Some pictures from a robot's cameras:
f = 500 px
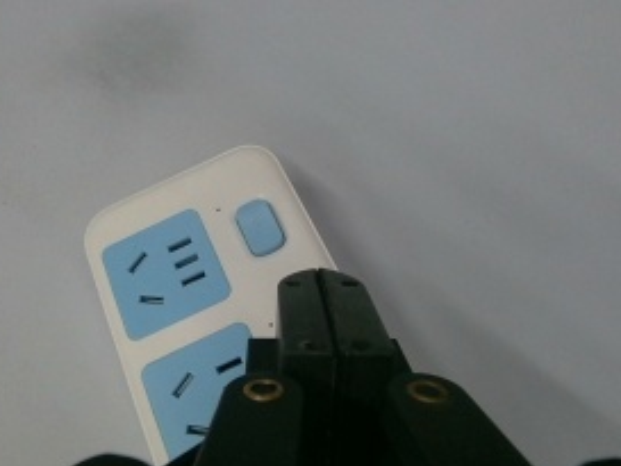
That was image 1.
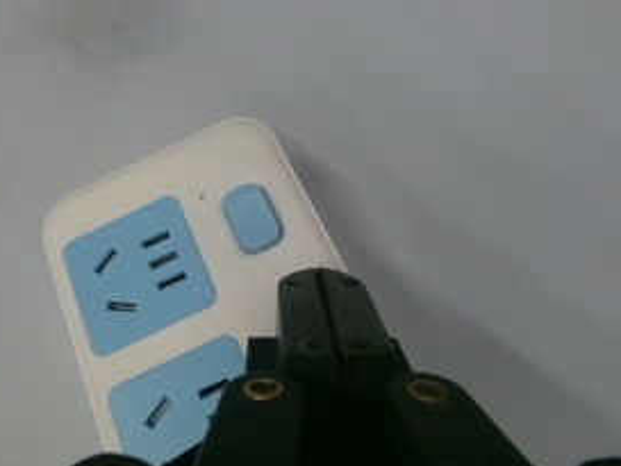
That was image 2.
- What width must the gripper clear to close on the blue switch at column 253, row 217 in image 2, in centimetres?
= 1.2
